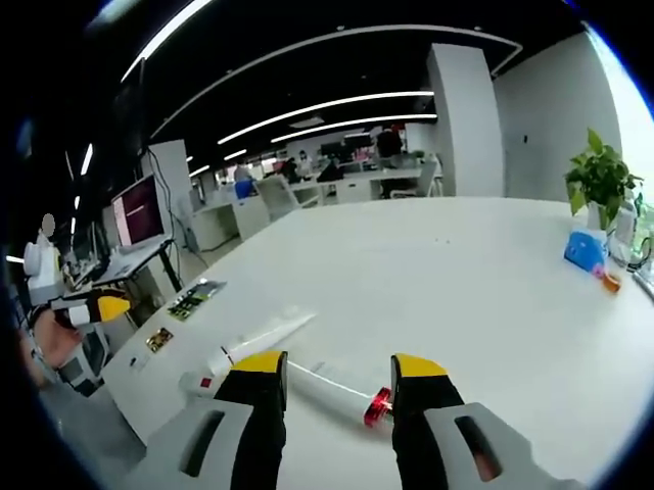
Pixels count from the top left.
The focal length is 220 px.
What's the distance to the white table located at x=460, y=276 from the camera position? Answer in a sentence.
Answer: Looking through the camera, the white table located at x=460, y=276 is about 36.6 centimetres away.
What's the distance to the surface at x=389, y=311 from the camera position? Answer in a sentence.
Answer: Looking through the camera, the surface at x=389, y=311 is about 31.9 centimetres away.
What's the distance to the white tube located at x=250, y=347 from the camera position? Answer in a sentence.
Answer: Looking through the camera, the white tube located at x=250, y=347 is about 25.7 centimetres away.
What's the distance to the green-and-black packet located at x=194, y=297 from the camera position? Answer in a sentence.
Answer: Looking through the camera, the green-and-black packet located at x=194, y=297 is about 44.6 centimetres away.
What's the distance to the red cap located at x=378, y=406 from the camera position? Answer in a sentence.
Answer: Looking through the camera, the red cap located at x=378, y=406 is about 15.0 centimetres away.
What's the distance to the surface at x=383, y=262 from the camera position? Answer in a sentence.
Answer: Looking through the camera, the surface at x=383, y=262 is about 46.7 centimetres away.
